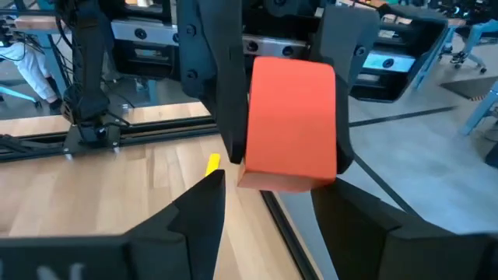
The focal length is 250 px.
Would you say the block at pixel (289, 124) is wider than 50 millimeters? No
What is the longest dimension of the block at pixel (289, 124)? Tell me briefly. 52 millimeters end to end.
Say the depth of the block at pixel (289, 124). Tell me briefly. About 89 millimeters from the camera.
